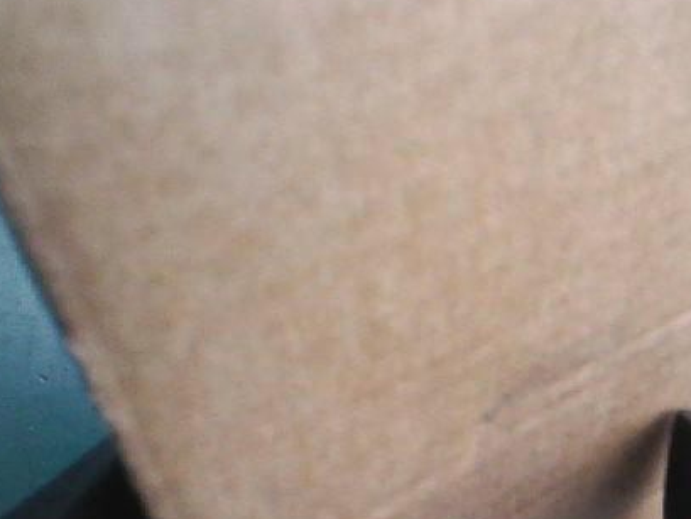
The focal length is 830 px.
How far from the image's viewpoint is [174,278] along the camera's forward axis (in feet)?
0.226

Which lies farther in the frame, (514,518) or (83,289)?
(514,518)

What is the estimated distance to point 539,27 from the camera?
75 mm

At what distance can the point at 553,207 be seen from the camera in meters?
0.086

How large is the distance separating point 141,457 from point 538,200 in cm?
4.5

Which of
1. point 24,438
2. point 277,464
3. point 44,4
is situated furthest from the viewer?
point 24,438

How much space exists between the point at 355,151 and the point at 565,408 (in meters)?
0.049

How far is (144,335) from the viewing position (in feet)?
0.229

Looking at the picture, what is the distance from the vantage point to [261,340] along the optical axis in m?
0.075

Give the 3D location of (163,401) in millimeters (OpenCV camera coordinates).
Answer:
(-15, 12, 73)

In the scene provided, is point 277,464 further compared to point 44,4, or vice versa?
point 277,464

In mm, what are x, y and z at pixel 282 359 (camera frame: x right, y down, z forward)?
(-6, 9, 77)

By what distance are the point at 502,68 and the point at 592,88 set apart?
0.012 meters

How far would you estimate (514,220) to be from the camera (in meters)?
0.084

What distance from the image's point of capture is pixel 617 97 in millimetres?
83

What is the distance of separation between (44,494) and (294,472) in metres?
0.032

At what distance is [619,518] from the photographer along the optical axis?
0.401ft

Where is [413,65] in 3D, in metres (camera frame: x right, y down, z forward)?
(0.006, -0.017, 0.071)

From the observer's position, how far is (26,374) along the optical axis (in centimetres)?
36.9

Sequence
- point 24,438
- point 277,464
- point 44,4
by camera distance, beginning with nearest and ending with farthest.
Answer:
point 44,4 → point 277,464 → point 24,438

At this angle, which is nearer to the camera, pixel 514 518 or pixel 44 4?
pixel 44 4
